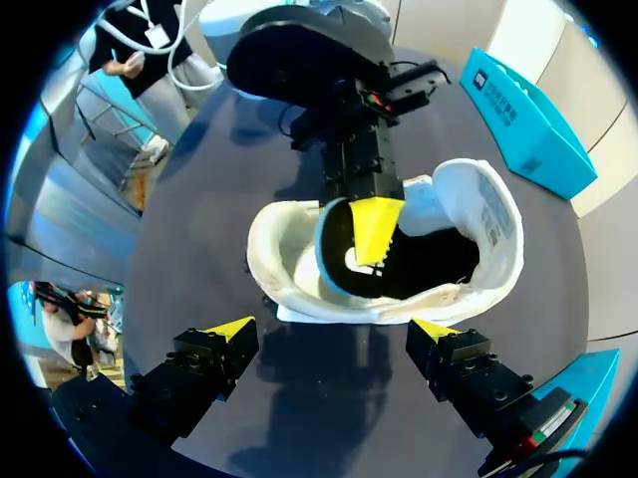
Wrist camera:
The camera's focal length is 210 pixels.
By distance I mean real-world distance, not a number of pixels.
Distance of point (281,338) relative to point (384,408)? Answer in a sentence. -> My estimate is 5.4 inches.
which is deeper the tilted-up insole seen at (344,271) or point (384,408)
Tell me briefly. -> Looks like point (384,408).
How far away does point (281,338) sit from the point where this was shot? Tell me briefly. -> Roughly 7.7 inches.
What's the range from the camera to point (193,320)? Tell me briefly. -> Roughly 7.7 inches.
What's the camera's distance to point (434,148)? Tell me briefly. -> Around 11.1 inches.
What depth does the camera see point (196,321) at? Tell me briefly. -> Looks like 7.7 inches.
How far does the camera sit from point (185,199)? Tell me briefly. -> Roughly 9.7 inches from the viewpoint.
